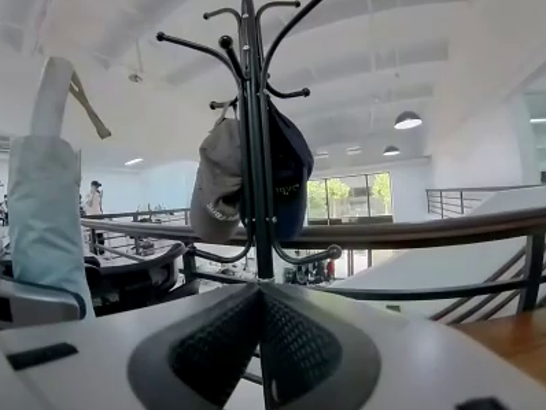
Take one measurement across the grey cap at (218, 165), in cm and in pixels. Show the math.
Real size ~ 26.6 cm
Endpoints: (212, 242), (222, 120)
Size in pixels = sqrt((222 - 212)**2 + (242 - 120)**2) = 122 px
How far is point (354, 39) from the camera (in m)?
2.790
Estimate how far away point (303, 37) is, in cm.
288.0
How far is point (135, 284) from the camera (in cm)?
34.6
